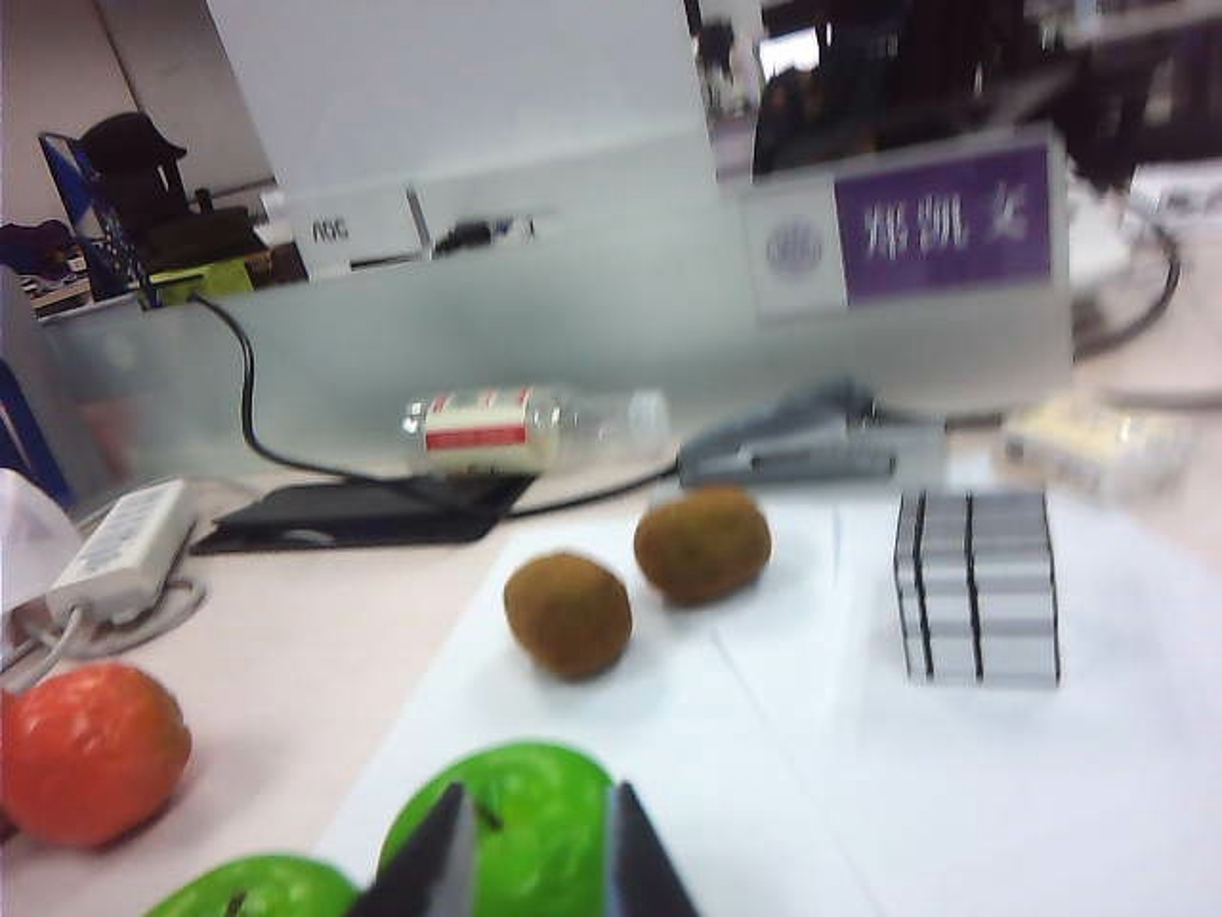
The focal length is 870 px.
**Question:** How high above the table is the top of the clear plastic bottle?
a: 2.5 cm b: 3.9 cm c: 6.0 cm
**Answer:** c

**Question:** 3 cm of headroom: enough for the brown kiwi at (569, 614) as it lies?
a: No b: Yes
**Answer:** a

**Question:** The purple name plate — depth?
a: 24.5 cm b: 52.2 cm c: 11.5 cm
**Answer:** b

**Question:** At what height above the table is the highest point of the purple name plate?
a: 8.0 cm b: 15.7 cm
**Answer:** b

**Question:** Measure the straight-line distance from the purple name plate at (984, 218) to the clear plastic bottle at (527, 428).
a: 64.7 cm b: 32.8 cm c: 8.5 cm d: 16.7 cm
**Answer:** b

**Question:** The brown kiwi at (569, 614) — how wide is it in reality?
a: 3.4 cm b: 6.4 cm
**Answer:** b

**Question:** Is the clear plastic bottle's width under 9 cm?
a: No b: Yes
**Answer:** b

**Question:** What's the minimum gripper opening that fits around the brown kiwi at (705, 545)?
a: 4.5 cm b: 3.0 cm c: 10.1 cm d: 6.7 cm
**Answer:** d

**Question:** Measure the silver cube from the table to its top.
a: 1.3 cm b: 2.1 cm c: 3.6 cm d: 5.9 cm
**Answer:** d

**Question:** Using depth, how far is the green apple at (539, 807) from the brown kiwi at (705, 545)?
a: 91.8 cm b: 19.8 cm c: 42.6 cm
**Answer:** b

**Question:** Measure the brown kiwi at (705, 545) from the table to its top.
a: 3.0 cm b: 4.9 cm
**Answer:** b

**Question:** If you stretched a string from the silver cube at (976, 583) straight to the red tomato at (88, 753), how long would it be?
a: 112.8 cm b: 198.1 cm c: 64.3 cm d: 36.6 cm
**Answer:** d

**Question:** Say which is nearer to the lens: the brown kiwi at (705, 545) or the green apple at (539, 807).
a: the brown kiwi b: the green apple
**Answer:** b

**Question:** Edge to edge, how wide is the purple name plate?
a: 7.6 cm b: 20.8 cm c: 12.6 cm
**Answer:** a

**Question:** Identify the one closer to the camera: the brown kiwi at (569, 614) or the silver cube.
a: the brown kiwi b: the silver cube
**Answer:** b

